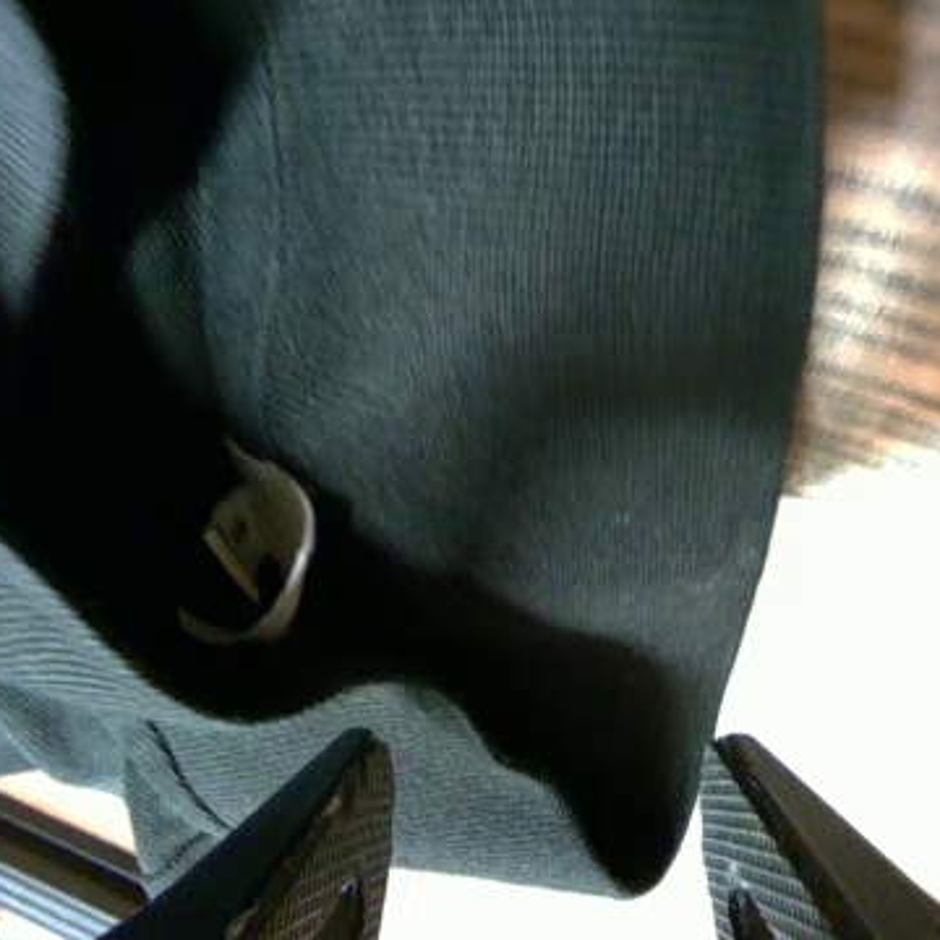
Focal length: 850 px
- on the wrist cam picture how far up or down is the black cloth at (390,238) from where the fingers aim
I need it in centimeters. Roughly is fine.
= up 5
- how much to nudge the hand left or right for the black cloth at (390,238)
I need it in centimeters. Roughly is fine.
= left 2
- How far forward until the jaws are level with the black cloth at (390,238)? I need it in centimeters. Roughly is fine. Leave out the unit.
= 3
